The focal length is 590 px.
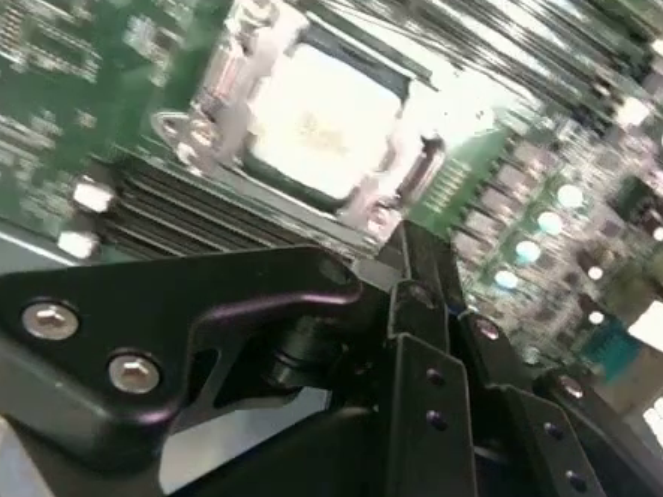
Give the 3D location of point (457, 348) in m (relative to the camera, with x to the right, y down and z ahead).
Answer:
(0.026, 0.020, 0.118)

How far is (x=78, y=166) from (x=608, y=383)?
9.20 inches

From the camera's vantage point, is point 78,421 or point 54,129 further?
point 54,129

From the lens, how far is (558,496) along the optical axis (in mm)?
74

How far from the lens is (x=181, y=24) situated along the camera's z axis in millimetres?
202

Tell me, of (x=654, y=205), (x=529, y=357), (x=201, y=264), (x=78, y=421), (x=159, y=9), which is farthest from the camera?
(x=529, y=357)

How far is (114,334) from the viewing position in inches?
2.96

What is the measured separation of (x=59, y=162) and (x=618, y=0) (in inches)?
7.96

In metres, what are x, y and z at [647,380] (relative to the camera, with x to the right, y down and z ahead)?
(0.131, 0.055, 0.233)

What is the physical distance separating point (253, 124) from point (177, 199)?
0.04 m

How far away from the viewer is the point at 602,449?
9.9cm

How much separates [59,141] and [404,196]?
0.13 m

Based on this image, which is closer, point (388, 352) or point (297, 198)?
point (388, 352)

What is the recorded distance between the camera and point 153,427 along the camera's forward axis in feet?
0.22

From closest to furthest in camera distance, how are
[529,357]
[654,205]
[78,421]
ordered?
1. [78,421]
2. [654,205]
3. [529,357]

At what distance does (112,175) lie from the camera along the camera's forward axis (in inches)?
8.29

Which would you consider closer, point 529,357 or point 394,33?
point 394,33

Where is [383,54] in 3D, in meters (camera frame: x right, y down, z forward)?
(0.018, -0.065, 0.202)

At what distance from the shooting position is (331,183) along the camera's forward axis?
0.22 metres

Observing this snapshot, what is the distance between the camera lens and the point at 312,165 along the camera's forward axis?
0.703 ft

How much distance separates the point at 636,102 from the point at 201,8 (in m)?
0.15

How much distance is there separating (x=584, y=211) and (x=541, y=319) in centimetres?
5.2

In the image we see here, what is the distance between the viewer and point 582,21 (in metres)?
0.20
